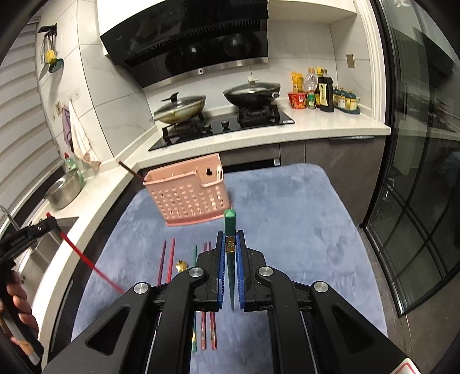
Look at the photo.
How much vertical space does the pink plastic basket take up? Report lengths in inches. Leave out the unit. 5.7
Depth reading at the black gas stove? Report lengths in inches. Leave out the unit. 37.4
